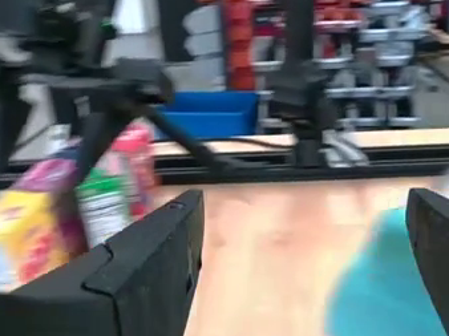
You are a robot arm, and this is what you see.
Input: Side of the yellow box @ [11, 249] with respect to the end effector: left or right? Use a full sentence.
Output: To center on the yellow box, the arm must translate left.
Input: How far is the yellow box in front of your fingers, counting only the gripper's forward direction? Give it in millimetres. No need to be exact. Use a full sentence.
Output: Counting only the direction the gripper points, the yellow box is ahead of the jaw tips by 206 millimetres.
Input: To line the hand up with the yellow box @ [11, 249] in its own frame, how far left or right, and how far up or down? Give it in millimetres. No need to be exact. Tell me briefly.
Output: You'd move 223 millimetres to the left and 164 millimetres down.
